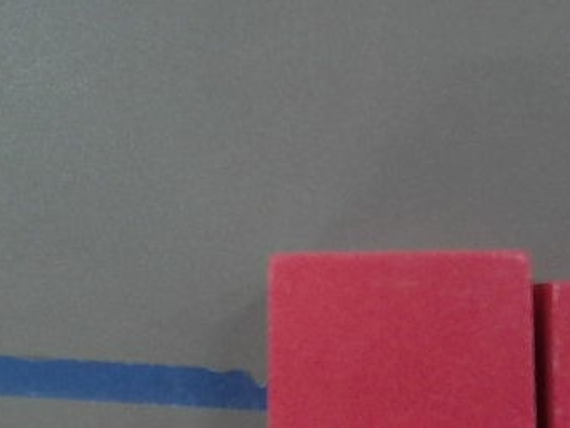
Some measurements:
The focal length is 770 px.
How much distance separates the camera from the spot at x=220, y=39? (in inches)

around 8.1 inches

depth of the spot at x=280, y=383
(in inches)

around 5.8 inches

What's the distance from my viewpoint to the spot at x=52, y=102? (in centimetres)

around 21.0 centimetres

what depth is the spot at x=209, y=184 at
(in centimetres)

around 20.3 centimetres

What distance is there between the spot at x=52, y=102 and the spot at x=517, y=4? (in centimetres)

around 12.4 centimetres

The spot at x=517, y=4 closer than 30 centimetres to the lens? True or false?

true

